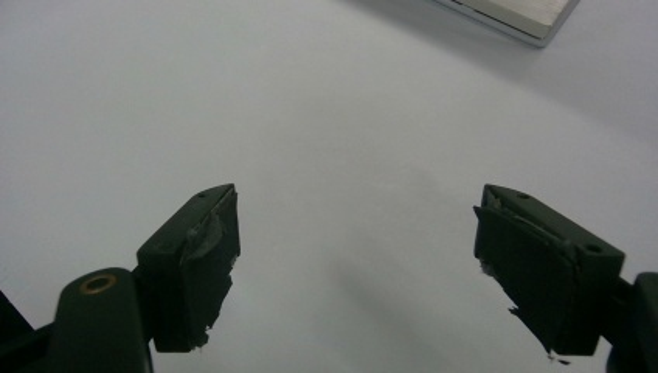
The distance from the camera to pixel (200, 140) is 191 mm.
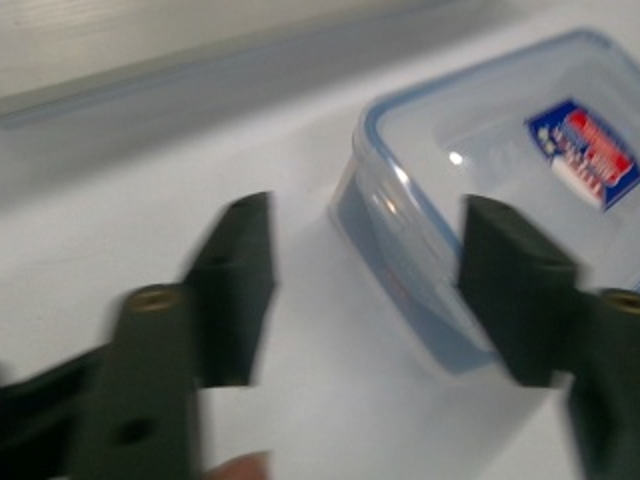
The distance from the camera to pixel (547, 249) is 81 mm.
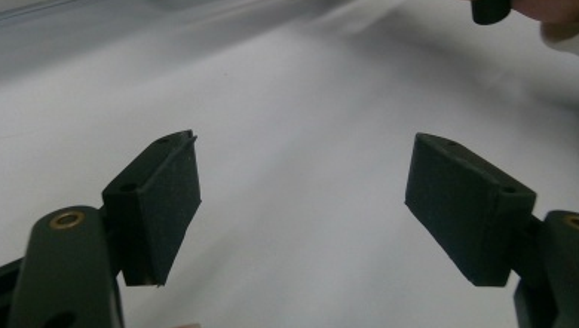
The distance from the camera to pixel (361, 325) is 144 mm.
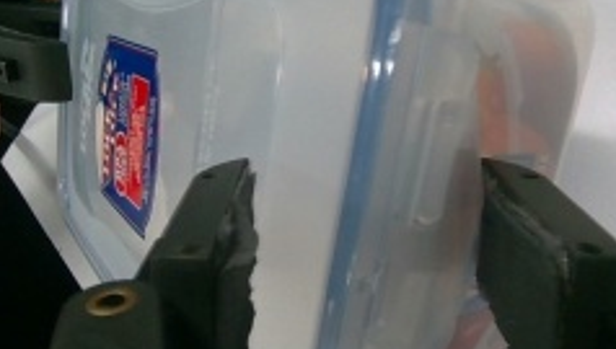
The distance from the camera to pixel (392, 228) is 86 mm.
